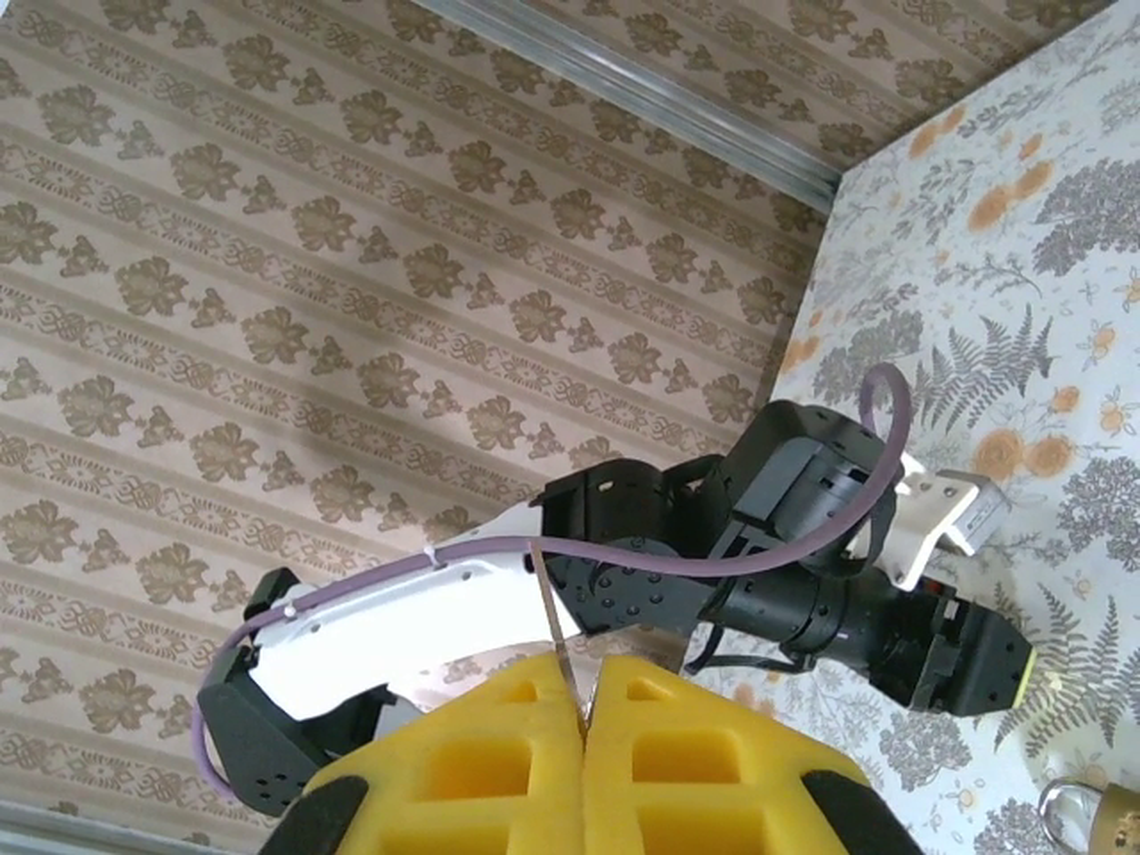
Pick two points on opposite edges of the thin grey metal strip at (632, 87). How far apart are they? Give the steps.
Actual size ≈ 5.2 cm
Endpoints: (622, 107), (642, 68)
Size in pixels = √((642 - 622)² + (107 - 68)²) = 44 px
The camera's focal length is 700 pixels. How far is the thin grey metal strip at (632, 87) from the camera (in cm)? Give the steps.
Distance from the camera = focal length · actual size / size in pixels = 700 · 5.2 / 44 = 82.7 cm
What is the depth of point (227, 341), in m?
0.772
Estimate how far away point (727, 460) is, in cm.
35.2
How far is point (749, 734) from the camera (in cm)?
7.0
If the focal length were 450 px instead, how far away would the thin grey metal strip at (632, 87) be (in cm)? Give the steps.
Distance from the camera = focal length · actual size / size in pixels = 450 · 5.2 / 44 = 53.2 cm
